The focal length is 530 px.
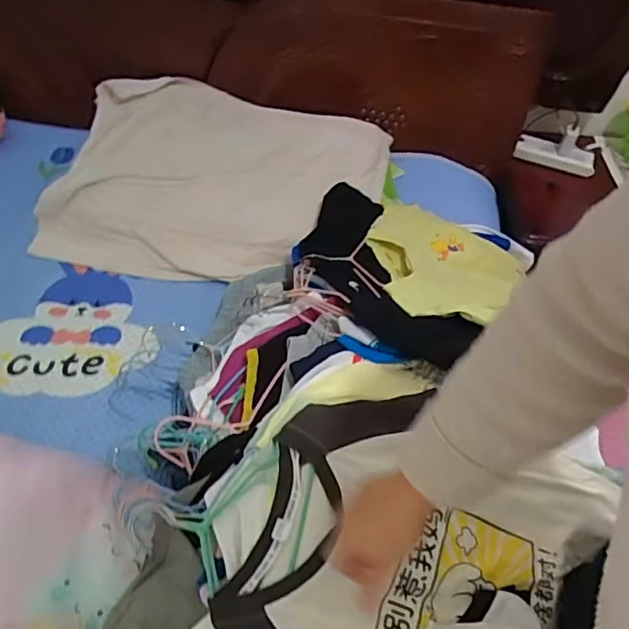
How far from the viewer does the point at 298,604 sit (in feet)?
1.66

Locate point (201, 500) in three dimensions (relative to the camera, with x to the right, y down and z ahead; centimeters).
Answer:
(-12.4, 20.4, 58.8)

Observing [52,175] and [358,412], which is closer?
[358,412]

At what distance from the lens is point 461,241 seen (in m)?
0.95

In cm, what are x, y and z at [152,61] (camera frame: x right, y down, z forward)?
(-32.9, -51.4, 108.8)

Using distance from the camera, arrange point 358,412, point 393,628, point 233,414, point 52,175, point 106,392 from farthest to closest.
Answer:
point 52,175 > point 106,392 > point 233,414 > point 358,412 > point 393,628

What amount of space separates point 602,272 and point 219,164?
74.9 centimetres

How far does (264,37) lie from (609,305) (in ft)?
2.87

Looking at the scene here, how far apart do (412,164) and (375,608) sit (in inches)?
31.96

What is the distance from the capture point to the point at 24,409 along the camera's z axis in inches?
30.06

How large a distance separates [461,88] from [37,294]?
887mm

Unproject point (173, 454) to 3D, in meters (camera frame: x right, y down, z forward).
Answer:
(-0.170, 0.168, 0.644)

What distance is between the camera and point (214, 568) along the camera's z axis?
21.43 inches

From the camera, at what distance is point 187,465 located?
2.114 ft

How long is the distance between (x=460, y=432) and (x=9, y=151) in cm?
101.5

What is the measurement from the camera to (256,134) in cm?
97.0

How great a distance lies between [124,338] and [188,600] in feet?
1.40

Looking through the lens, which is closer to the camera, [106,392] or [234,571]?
[234,571]

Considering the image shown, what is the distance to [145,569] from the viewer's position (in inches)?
22.53

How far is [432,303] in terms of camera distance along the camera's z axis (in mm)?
742

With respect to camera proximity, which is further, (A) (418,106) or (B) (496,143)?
(B) (496,143)

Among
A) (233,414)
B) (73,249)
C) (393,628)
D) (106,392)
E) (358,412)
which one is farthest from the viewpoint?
(73,249)

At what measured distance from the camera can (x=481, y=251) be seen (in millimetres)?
956
